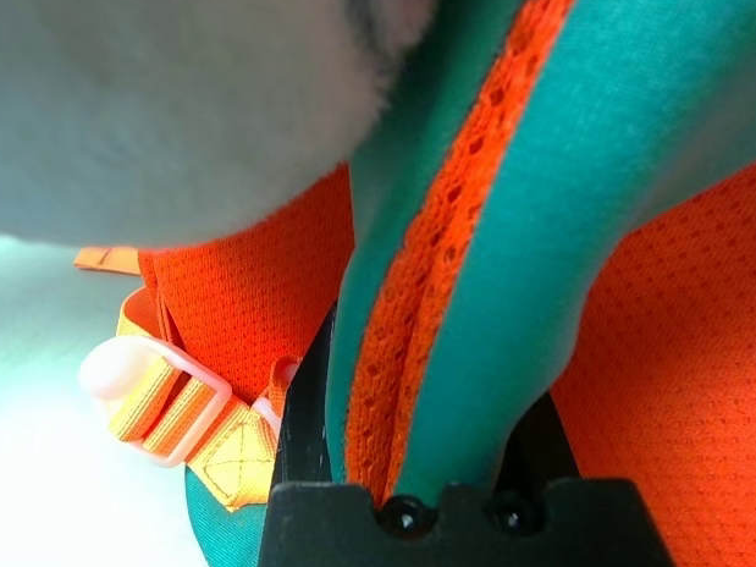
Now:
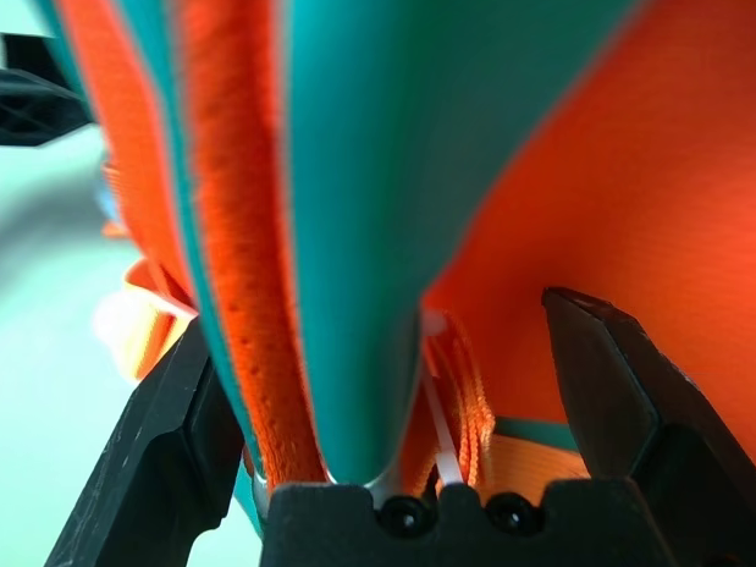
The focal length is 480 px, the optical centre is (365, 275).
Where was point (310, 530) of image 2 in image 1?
on the gripper
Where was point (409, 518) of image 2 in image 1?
on the gripper
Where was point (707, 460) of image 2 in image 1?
on the gripper
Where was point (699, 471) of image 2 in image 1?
on the gripper
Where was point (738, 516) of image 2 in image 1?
on the gripper
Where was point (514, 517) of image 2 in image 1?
on the gripper
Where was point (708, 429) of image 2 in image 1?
on the gripper
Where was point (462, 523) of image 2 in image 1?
on the gripper
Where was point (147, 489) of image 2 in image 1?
on the gripper
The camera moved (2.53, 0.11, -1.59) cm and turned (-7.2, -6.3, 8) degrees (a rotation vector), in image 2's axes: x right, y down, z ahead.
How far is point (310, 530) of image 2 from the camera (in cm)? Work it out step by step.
In image 1: it moves with the camera, so can't triangulate
Estimated depth ~ 5.6 cm
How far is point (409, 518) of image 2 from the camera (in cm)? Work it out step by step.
In image 1: it moves with the camera, so can't triangulate
Estimated depth ~ 6.0 cm
